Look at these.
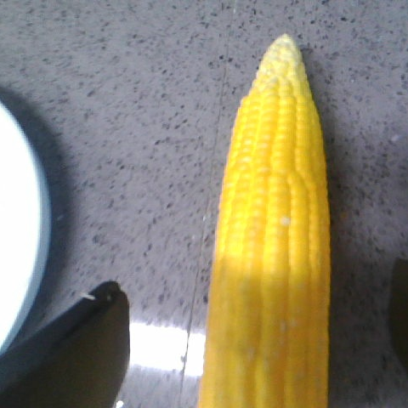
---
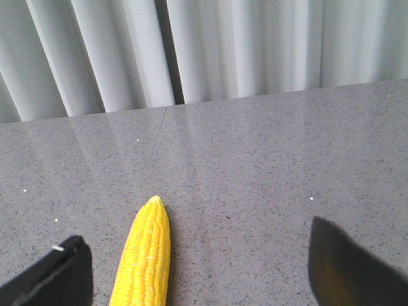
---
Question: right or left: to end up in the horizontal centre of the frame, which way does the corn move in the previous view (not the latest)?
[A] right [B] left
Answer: [B]

